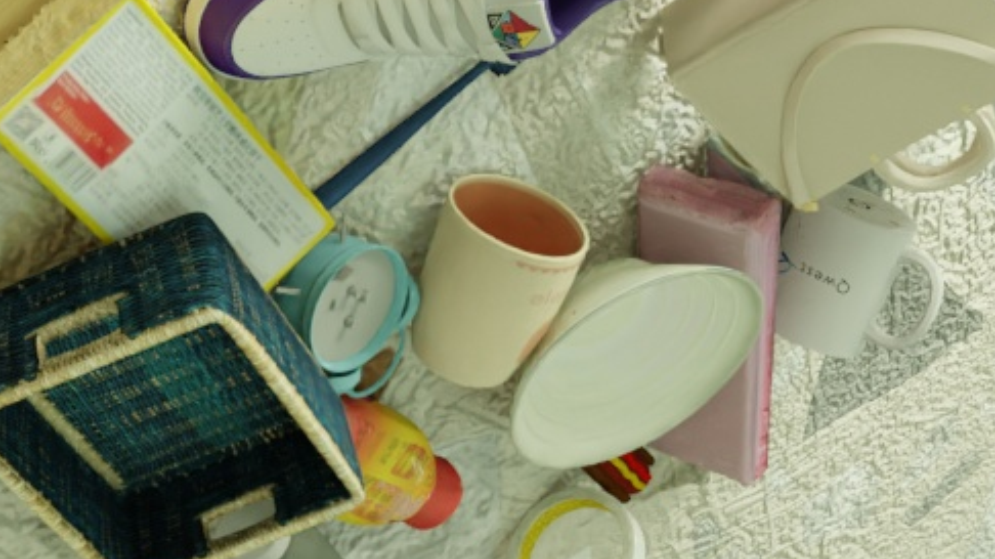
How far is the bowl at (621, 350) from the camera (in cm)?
115.0
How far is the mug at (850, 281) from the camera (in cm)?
127.9
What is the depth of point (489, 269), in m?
1.048
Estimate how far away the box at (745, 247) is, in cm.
123.5
